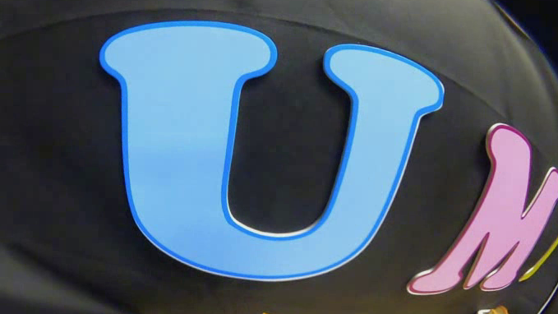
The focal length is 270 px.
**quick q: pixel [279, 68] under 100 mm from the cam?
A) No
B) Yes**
A

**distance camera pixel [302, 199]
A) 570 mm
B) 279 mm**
B

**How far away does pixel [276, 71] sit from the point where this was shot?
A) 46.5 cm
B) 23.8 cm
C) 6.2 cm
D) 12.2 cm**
B

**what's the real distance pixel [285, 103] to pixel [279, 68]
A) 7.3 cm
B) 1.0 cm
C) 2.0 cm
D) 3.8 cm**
D

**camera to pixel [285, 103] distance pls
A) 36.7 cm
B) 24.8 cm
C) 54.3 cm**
B

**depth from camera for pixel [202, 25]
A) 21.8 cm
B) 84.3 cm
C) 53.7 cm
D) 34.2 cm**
A

